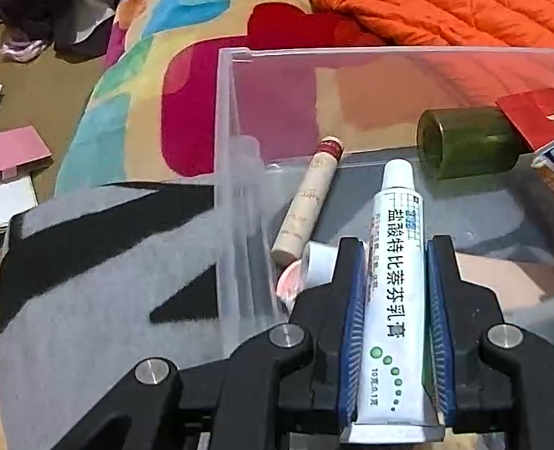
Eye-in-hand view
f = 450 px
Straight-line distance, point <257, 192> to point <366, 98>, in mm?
~81 mm
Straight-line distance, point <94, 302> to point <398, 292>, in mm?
~164 mm
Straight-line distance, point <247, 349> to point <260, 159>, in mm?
~190 mm
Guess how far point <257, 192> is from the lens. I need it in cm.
Its depth is about 24.8 cm.
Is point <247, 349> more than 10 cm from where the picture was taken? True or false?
False.
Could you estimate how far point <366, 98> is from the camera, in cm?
The camera is 23.6 cm from point <366, 98>.
